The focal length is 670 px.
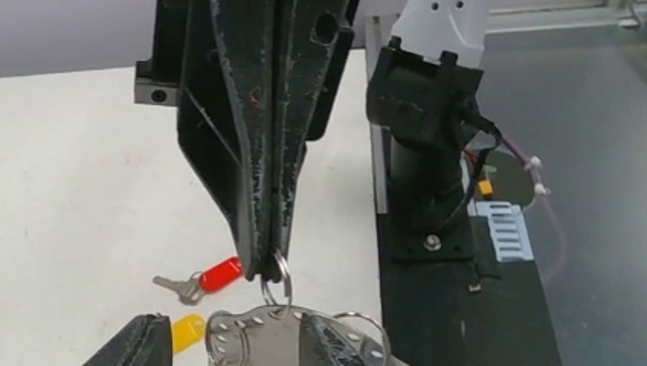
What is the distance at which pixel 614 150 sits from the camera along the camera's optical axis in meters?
0.665

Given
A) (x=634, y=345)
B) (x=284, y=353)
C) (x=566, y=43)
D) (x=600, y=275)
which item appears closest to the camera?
(x=284, y=353)

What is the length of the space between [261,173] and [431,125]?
36.0 cm

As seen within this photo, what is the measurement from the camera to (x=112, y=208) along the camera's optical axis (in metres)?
0.632

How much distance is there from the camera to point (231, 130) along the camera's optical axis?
0.198 m

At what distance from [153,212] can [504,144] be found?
34.3 cm

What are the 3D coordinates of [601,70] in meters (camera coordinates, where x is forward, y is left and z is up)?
(0.758, -0.291, 0.116)

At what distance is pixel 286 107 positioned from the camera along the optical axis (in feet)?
0.633

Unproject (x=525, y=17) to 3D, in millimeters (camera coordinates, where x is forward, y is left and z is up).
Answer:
(847, -236, 194)

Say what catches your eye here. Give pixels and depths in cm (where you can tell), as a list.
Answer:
- yellow key (188, 331): 51.2 cm
- red key (217, 276): 55.0 cm
- keyring (359, 333)

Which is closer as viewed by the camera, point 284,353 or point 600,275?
point 284,353

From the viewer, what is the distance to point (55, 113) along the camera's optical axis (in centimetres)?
75.8

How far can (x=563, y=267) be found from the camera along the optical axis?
55.9 centimetres

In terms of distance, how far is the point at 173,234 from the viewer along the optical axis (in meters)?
0.601

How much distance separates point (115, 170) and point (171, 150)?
0.062 metres

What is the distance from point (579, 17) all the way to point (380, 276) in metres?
0.464

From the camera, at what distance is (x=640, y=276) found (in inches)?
21.60

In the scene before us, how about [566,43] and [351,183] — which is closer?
[351,183]
